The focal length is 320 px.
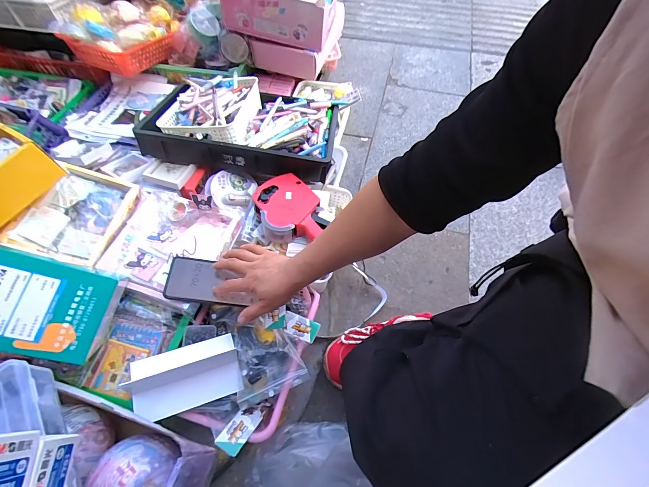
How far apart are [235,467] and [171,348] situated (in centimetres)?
22.5

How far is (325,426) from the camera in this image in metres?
0.530

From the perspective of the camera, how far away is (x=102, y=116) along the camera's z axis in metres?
0.887

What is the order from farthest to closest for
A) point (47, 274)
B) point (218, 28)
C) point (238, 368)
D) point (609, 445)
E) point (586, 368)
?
point (218, 28), point (238, 368), point (47, 274), point (586, 368), point (609, 445)

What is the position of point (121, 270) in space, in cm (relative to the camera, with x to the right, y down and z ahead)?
(-36.8, 4.9, 57.6)

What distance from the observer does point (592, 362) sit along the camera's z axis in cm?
21.1

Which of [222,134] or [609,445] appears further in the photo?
[222,134]

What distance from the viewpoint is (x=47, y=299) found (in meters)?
0.426

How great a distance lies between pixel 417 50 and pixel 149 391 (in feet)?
4.448

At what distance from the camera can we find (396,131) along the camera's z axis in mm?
989

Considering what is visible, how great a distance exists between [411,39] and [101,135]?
1.152m

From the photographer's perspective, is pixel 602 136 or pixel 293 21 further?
pixel 293 21

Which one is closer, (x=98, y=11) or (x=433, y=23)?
(x=98, y=11)

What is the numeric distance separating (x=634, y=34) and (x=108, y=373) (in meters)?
0.709

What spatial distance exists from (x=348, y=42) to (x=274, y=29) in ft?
1.610

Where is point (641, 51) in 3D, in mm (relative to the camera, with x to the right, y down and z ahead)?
(141, -85, 141)

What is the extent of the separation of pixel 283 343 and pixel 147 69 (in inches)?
35.48

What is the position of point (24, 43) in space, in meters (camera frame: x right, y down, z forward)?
(-0.918, -0.611, 0.971)

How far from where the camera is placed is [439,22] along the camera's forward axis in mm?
1342

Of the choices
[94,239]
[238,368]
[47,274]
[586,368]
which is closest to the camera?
[586,368]

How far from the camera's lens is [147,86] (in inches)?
37.55

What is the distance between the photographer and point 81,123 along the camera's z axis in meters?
0.866

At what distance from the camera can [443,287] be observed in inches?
28.18
